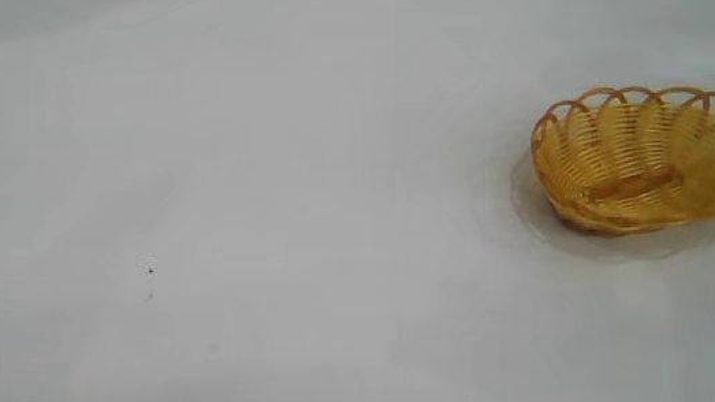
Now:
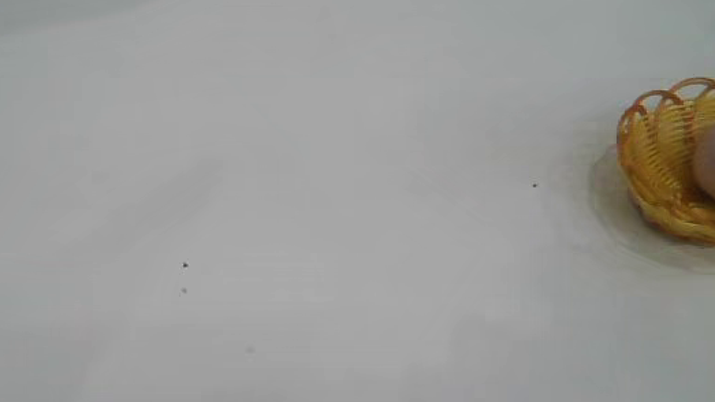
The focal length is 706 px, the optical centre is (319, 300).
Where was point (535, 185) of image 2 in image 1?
[463, 186]
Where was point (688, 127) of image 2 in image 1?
[594, 132]
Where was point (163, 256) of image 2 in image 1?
[130, 262]
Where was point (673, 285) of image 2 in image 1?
[582, 273]
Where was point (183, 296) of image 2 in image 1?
[151, 298]
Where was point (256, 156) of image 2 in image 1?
[211, 165]
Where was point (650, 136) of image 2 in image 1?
[561, 141]
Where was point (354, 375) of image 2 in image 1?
[308, 363]
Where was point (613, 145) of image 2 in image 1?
[531, 148]
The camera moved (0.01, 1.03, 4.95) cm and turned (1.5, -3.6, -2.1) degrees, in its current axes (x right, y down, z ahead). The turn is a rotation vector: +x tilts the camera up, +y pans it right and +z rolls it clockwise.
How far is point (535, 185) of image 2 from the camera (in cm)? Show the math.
Same point in image 1: (463, 186)
Lens distortion: small
Without the rotation = (463, 186) rotated by (-1.5, 3.6, 2.1) degrees = (513, 210)
Disparity in y = 210 - 185 = 25 px
Pixels from centre = 210 - 300 = -90 px
Depth = (focal length · move down - pixels from centre · move ahead) / disparity = (706 · 1.03 - (-90) · 4.95) / 25 = (727.18 - (-445.5)) / 25 = 1172.68 / 25 = 46.9 cm
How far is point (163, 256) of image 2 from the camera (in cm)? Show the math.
Same point in image 1: (130, 262)
Lens distortion: small
Without the rotation = (130, 262) rotated by (-1.5, 3.6, 2.1) degrees = (178, 275)
Disparity in y = 275 - 256 = 19 px
Pixels from centre = 275 - 300 = -25 px
Depth = (focal length · move down - pixels from centre · move ahead) / disparity = (706 · 1.03 - (-25) · 4.95) / 19 = (727.18 - (-123.75)) / 19 = 850.93 / 19 = 44.8 cm
